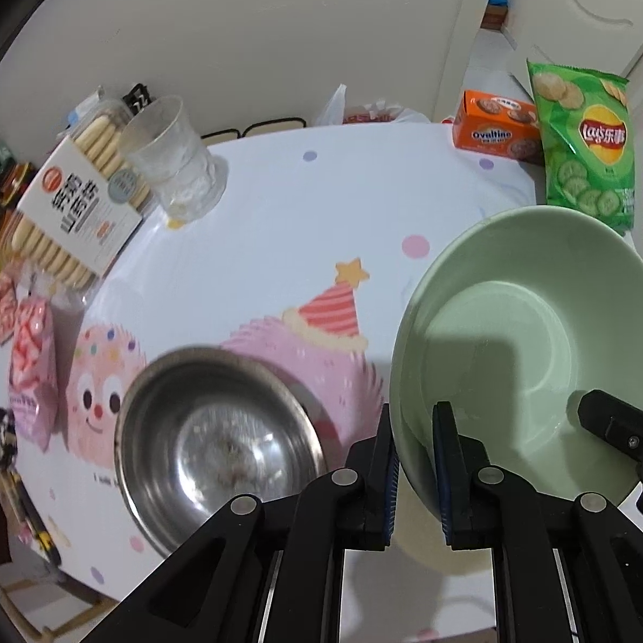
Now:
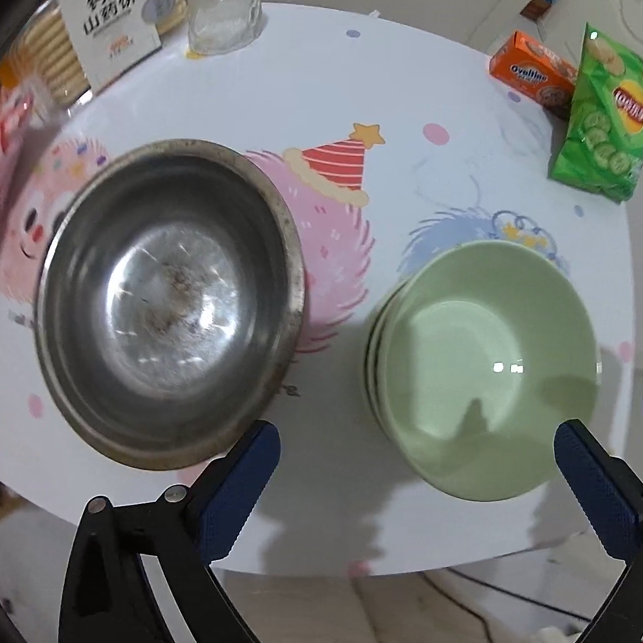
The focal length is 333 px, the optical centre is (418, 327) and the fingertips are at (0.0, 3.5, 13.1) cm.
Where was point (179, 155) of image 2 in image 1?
[193, 361]
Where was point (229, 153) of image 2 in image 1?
[232, 357]
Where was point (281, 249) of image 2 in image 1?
[296, 430]
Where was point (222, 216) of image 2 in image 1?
[246, 393]
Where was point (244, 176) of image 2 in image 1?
[250, 372]
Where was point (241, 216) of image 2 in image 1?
[260, 395]
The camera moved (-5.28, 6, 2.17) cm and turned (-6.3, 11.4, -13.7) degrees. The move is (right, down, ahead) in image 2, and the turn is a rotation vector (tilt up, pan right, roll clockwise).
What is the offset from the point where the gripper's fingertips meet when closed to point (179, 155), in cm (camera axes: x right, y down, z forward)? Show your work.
Match in image 1: (193, 361)
Lens distortion: too large to triangulate
Depth ≈ 13.4 cm
Right of the camera ≈ -13.7 cm
Down from the camera ≈ -9.8 cm
From the fingertips = (right, down, depth) − fingertips = (-13.7, -9.8, 13.4) − (0.0, 3.5, 13.1) = (-13.7, -13.3, 0.3) cm
If I closed now, would that point be between the fingertips? no
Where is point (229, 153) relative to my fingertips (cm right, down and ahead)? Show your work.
Match in image 1: (232, 357)
Lens distortion: too large to triangulate
Depth ≈ 14.3 cm
Right of the camera ≈ -10.5 cm
Down from the camera ≈ -9.6 cm
From the fingertips = (right, down, depth) − fingertips = (-10.5, -9.6, 14.3) − (0.0, 3.5, 13.1) = (-10.5, -13.1, 1.2) cm
If I closed now, would that point be between the fingertips? no
